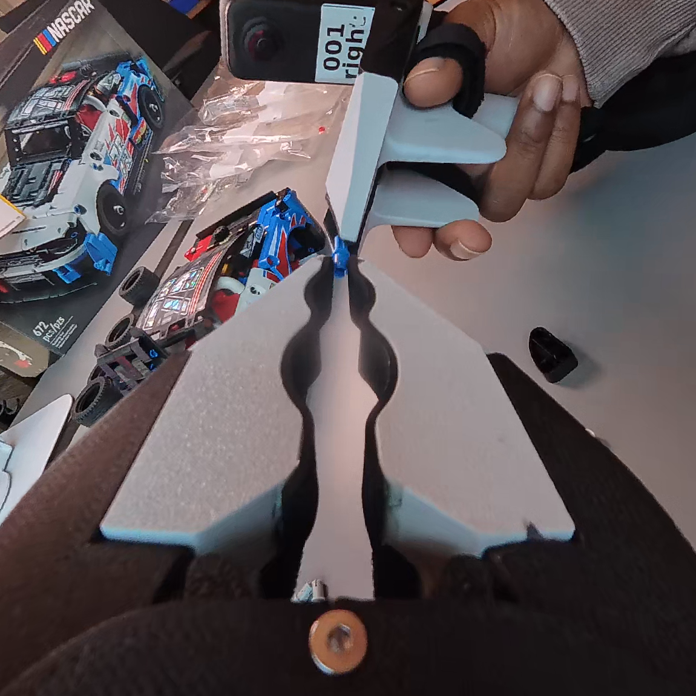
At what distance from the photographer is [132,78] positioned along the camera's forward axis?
1.972 feet

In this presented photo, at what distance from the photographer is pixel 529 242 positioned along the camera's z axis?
261 millimetres

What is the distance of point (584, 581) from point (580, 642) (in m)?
0.01

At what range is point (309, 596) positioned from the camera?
0.729ft

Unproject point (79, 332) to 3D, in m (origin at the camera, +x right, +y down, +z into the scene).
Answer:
(-0.336, -0.026, 0.604)

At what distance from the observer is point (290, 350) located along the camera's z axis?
3.82 inches

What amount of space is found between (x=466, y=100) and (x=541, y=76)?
0.04 meters

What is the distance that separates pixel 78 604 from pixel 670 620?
6.8 cm

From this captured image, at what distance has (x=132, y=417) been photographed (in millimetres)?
82

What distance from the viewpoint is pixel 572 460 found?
0.08m

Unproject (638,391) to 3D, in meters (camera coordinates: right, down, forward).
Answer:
(0.110, 0.014, 0.190)

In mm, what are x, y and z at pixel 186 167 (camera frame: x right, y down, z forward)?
(-206, -234, 596)

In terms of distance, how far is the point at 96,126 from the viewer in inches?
22.87

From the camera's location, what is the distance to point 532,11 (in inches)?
8.18

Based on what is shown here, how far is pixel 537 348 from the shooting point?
0.21 meters

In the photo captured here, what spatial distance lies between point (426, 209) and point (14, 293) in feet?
1.79
